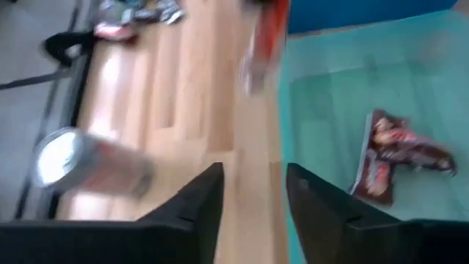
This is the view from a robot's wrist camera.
what depth is the can at (x=83, y=162) at
Roughly is fine. Reply in plain English.
In camera coordinates, the can at (x=83, y=162) has a depth of 23 cm.
check: width of the can at (x=83, y=162) < 10 cm? (yes/no)
yes
